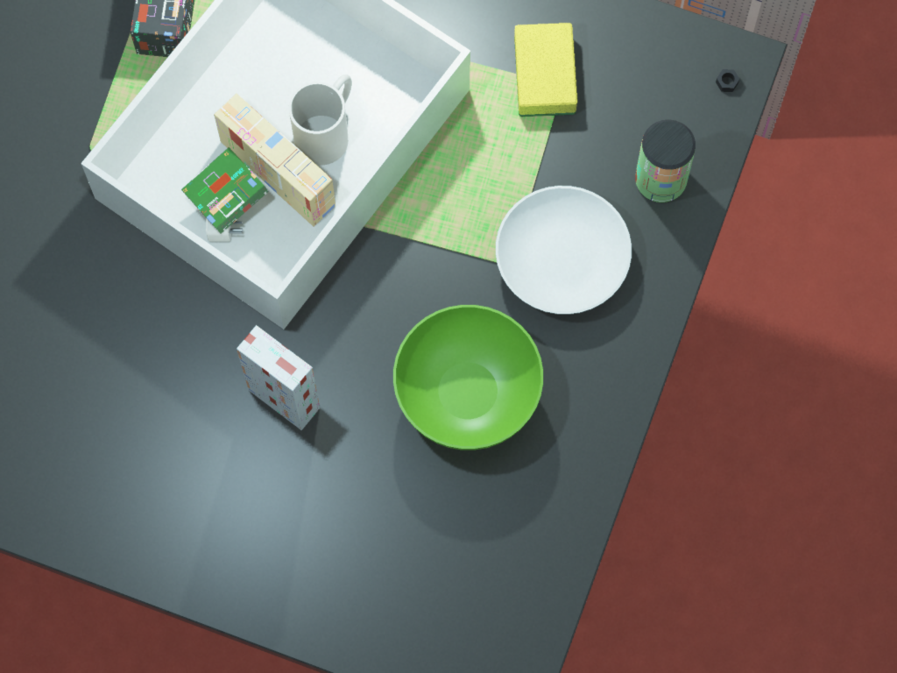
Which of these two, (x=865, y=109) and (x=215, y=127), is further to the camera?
(x=865, y=109)

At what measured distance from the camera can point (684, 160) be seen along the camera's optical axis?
2937mm

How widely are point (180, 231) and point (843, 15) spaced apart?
164.7cm

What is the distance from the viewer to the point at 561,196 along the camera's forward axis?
302.6 cm

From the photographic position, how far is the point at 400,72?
122.00 inches

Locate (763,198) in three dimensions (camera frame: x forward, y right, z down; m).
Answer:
(4.038, 0.530, -0.232)

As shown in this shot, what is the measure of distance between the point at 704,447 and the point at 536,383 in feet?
3.390

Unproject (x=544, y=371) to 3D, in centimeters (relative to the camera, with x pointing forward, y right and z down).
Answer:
(298.2, 11.9, 4.3)

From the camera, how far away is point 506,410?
2.956m

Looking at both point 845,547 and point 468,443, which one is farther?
point 845,547

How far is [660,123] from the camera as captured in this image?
2951 mm

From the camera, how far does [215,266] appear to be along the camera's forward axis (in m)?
2.946

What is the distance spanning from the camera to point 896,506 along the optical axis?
12.717ft

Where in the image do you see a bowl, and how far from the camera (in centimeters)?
(468, 377), 297.6 centimeters

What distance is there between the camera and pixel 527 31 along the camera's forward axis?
307.9 centimetres

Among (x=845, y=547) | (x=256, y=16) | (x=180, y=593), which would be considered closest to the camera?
(x=180, y=593)

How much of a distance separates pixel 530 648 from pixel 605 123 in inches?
27.12

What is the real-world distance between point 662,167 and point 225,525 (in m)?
0.690
